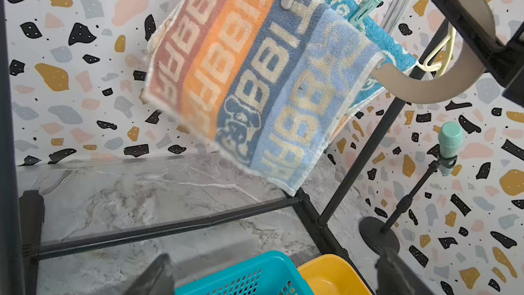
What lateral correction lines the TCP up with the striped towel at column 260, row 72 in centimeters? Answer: 1.4 centimeters to the left
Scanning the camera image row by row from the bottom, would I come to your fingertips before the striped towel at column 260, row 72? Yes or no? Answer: yes
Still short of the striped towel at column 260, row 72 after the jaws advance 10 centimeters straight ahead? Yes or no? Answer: yes
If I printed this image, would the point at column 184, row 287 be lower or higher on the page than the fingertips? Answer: lower
